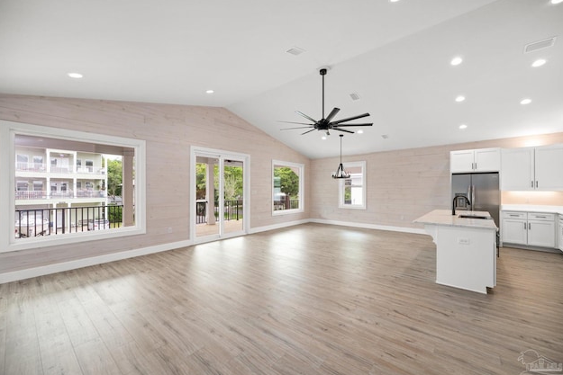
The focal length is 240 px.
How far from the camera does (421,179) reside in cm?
695

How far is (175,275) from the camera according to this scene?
11.9 feet

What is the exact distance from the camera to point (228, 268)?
13.0 feet

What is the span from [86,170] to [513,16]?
6750 millimetres

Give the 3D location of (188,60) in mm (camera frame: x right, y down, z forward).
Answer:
(-1208, -1653, 3070)

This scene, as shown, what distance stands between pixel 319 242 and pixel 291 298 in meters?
3.09

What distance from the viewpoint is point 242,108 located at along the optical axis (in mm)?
6245

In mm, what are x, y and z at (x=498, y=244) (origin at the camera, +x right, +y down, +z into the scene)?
(4579, 1198, 4994)

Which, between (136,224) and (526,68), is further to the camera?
(136,224)

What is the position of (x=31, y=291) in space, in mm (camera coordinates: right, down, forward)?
(-3269, 1365, 3054)

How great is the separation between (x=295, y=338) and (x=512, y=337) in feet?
6.32

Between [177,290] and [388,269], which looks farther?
[388,269]

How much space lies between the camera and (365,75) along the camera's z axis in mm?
4259

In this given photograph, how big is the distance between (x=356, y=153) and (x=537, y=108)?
14.2ft

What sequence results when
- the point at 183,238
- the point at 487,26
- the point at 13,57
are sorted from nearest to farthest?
the point at 13,57 < the point at 487,26 < the point at 183,238

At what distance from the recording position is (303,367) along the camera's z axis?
1.76 m

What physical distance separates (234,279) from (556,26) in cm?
525

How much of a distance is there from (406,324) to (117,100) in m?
5.62

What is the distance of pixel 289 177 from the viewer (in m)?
8.83

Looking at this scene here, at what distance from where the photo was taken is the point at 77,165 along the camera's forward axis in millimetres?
4235

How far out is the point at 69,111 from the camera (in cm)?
391

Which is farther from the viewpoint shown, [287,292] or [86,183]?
[86,183]

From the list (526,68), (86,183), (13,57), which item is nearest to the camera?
(13,57)
